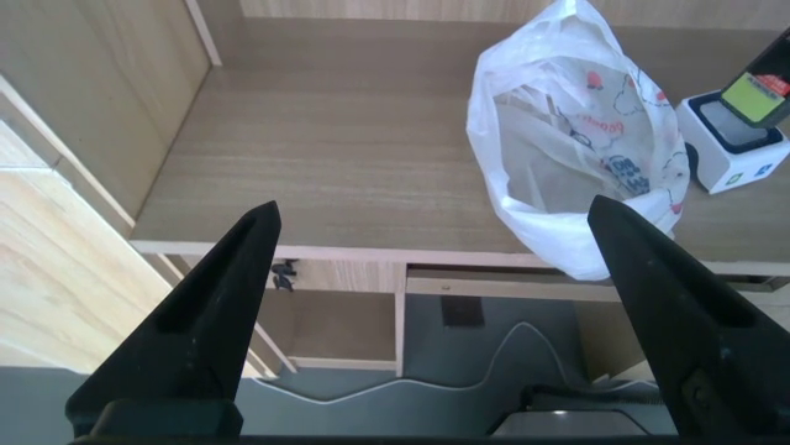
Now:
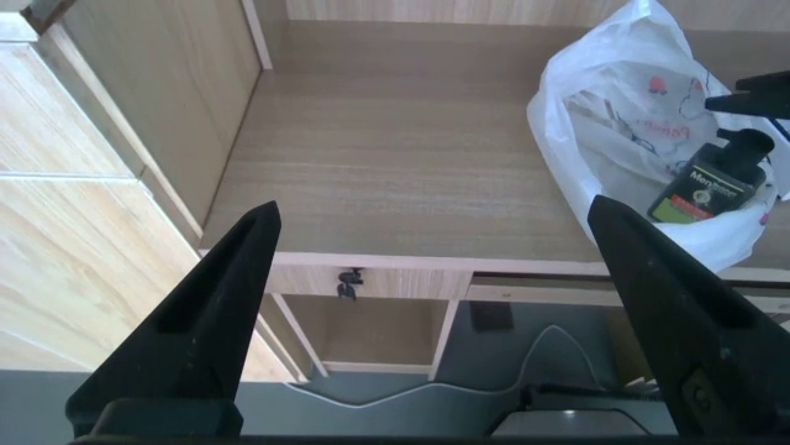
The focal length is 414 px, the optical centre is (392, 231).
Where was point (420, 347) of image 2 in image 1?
[384, 343]
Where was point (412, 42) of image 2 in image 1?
[364, 39]
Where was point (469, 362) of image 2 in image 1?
[438, 359]
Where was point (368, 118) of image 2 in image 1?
[311, 112]
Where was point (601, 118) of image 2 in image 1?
[541, 112]
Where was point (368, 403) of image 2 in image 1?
[335, 399]
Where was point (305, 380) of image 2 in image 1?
[273, 375]
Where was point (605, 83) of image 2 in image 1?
[545, 78]
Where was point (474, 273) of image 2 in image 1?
[408, 265]
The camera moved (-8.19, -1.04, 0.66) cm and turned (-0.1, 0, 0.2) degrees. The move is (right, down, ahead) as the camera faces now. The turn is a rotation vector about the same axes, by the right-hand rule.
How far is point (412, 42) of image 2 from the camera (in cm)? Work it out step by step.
Match in image 1: (364, 39)
Lens distortion: small
With the camera's turn undone = (364, 39) rotated by (0.1, 0, -0.2) degrees = (363, 38)
Parallax in x = 363 - 412 = -49 px
Pixels from centre = 363 - 392 = -29 px
Depth = (focal length * move right - pixels from centre * move ahead) / parallax = (414 * (-8.19) - (-29) * 0.66) / (-49) = (-3390.66 - (-19.14)) / (-49) = -3371.52 / (-49) = 68.8 cm
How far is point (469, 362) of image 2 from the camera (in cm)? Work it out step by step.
Match in image 1: (438, 359)
Lens distortion: small
With the camera's turn undone = (438, 359) rotated by (0.1, 0, -0.2) degrees = (438, 358)
Parallax in x = 438 - 469 = -31 px
Pixels from centre = 438 - 392 = 46 px
Depth = (focal length * move right - pixels from centre * move ahead) / parallax = (414 * (-8.19) - 46 * 0.66) / (-31) = (-3390.66 - 30.36) / (-31) = -3421.02 / (-31) = 110.4 cm
